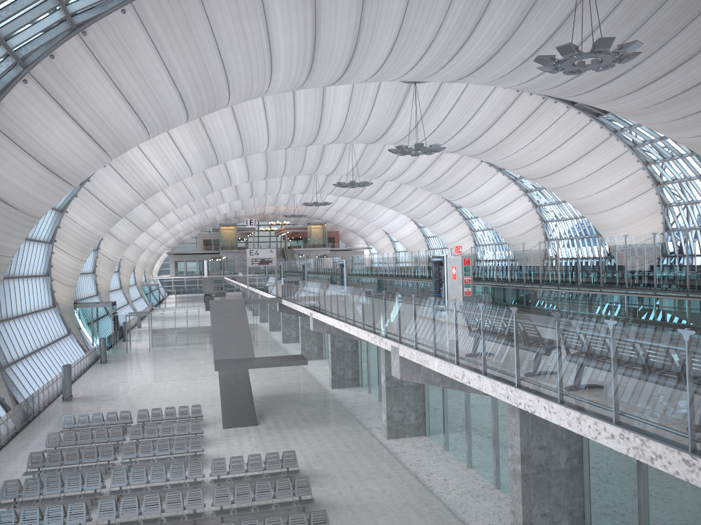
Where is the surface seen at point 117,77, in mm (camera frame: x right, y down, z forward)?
(-9119, -7245, 23751)

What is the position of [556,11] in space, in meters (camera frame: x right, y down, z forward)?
(9.43, -11.54, 27.84)

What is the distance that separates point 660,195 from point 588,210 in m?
6.46

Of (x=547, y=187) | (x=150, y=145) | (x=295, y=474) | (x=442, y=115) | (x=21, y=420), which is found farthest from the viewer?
(x=547, y=187)

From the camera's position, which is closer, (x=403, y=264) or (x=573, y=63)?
(x=573, y=63)

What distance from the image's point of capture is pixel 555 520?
1360 cm

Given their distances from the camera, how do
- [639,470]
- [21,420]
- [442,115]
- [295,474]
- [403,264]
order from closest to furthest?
[639,470] < [295,474] < [21,420] < [403,264] < [442,115]

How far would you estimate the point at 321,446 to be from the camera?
2218cm

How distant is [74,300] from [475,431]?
40156 millimetres

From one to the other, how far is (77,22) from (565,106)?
35976 mm

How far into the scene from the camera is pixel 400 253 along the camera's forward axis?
104 ft

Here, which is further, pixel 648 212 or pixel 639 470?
pixel 648 212

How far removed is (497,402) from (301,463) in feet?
22.9

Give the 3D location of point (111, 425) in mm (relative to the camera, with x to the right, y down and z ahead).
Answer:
(-10251, 7015, 26084)

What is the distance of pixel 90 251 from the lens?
4519 cm

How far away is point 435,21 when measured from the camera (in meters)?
27.4

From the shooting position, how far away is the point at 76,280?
44.9 metres

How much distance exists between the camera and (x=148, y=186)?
44099 millimetres

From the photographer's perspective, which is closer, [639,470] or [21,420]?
[639,470]

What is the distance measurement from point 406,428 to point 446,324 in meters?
14.2

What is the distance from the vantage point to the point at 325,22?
25803 millimetres

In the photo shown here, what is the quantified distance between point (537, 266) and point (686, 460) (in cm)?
1413

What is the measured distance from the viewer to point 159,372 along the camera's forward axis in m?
38.9
